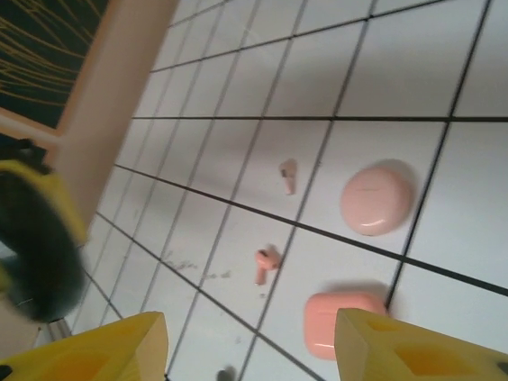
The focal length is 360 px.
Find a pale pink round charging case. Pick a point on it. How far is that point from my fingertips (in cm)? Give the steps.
Where the fingertips would meet: at (250, 328), depth ≈ 9.3 cm
Pale pink round charging case: at (375, 198), depth ≈ 24.1 cm
Forward = object depth - fingertip depth = 24.1 - 9.3 = 14.8 cm
Right of the fingertips ≈ 8.8 cm
Down from the fingertips ≈ -3.4 cm
Total distance = √(forward² + right² + down²) = √(14.8² + 8.8² + (-3.4)²) = 17.6 cm
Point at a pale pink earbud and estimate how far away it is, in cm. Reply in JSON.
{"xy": [288, 176], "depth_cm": 32.7}
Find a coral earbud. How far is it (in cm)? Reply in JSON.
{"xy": [264, 263], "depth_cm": 31.2}
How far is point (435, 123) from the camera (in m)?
0.247
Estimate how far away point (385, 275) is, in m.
0.240
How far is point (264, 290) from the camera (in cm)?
31.6
